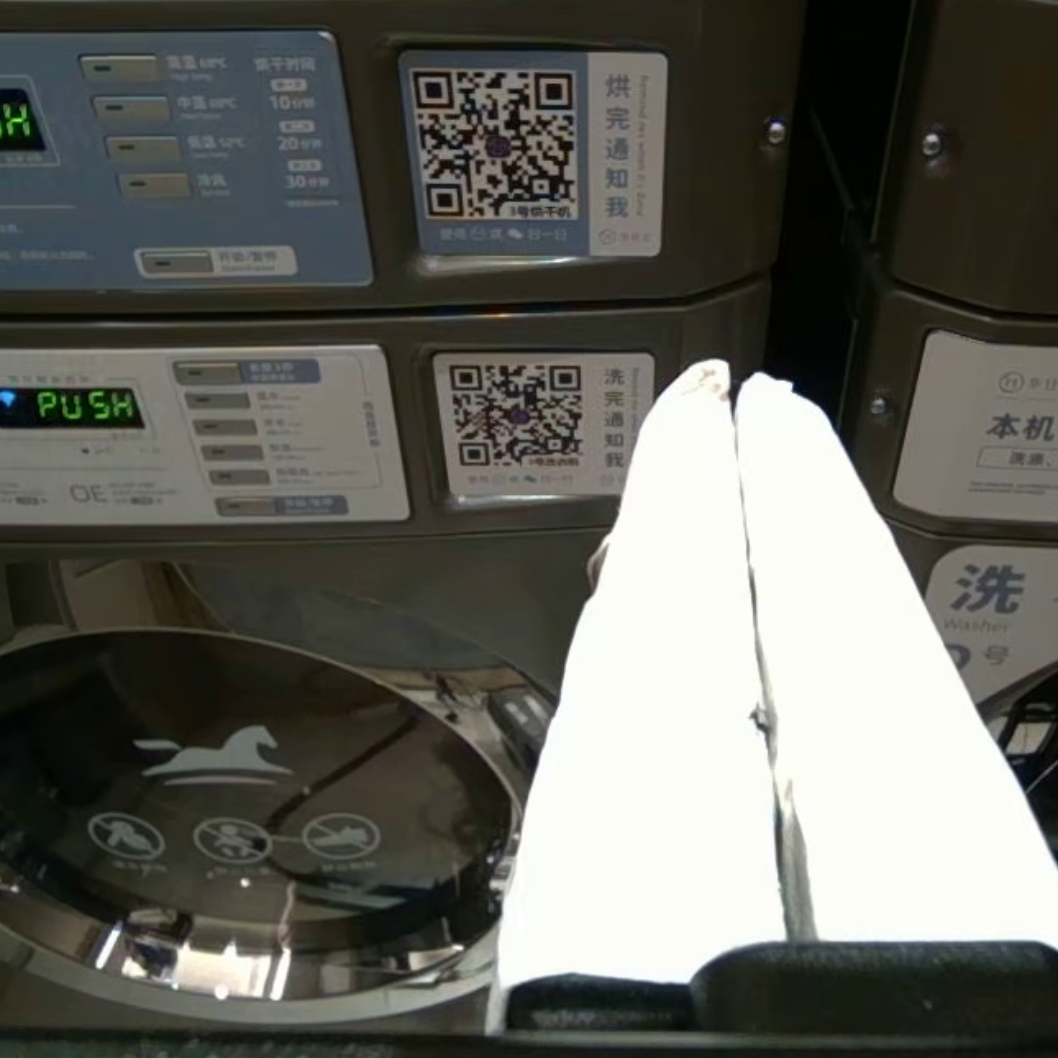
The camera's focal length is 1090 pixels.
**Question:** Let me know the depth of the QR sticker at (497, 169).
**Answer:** ~42.4 cm

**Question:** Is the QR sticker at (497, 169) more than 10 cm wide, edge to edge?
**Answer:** no

